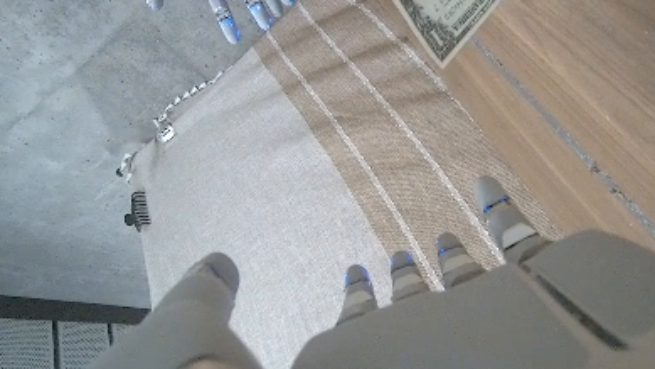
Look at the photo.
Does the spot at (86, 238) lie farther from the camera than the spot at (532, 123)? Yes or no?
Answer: Yes
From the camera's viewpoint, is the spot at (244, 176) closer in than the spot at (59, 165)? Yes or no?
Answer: Yes
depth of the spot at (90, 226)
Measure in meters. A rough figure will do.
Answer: Maybe 1.2 meters.
